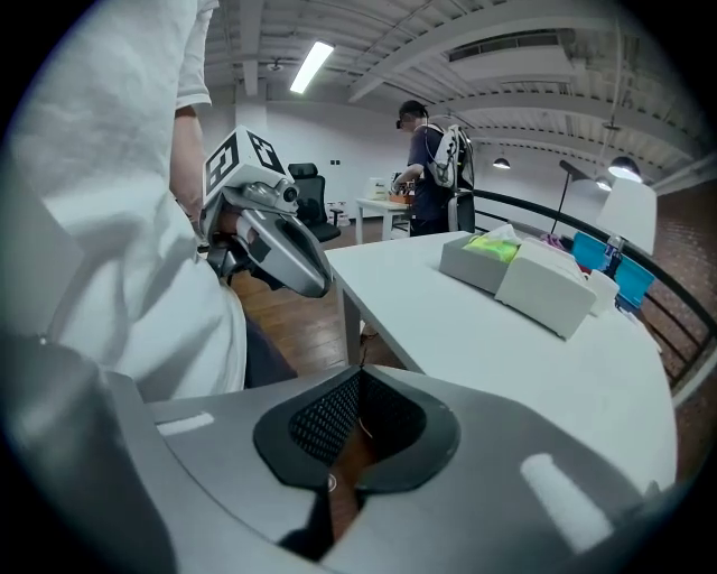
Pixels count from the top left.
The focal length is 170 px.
### What's the depth to the surface at column 261, row 172 in inches?
~5.2 in.

### what is distance of the surface at column 387, row 212 to the camera
[inches]
~51.0 in.

### Give me the range from the camera to the surface at column 269, row 157. [inches]
~5.9 in.

### Does the camera see the surface at column 227, row 190 from a shorter distance than the surface at column 360, row 250? Return a boolean.
True

### the surface at column 493, row 342 vs the surface at column 409, row 265, which is further away
The surface at column 409, row 265.

